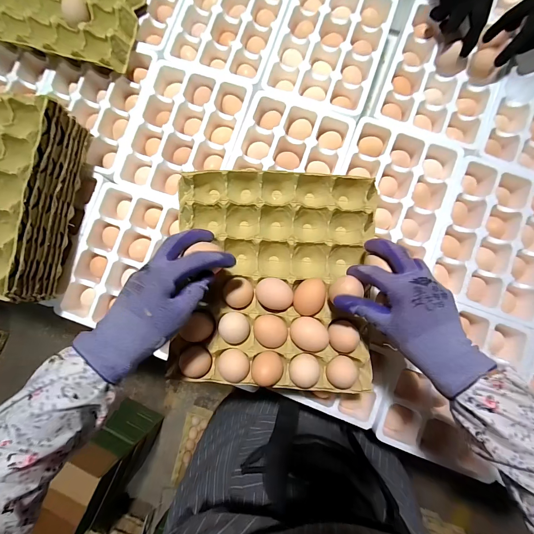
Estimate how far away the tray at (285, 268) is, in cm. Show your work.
Opposite edges: (276, 170), (276, 389)
Actual span ≈ 30.9 cm
Span in the image = 389 − 170 = 219 px
Focal length ≈ 280 px
Depth = focal length × actual span ÷ span in the image = 280 × 30.9 ÷ 219 = 39.5 cm
